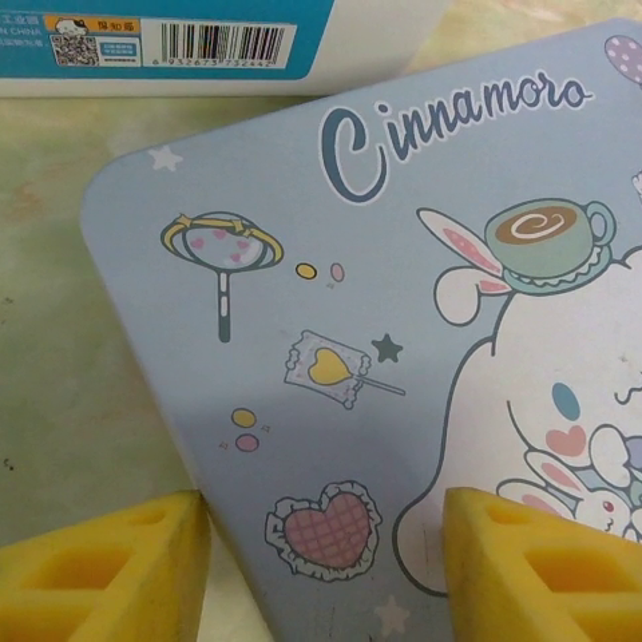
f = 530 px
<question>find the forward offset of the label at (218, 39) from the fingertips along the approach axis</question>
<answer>About 11.8 centimeters, forward only.</answer>
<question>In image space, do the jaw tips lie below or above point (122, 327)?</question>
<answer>In the camera image, the jaw tips are below point (122, 327).</answer>
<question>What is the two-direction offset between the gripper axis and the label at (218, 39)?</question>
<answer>It's 3.5 centimeters left and 7.0 centimeters up in the gripper's frame.</answer>
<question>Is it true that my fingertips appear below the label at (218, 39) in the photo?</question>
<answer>Yes.</answer>
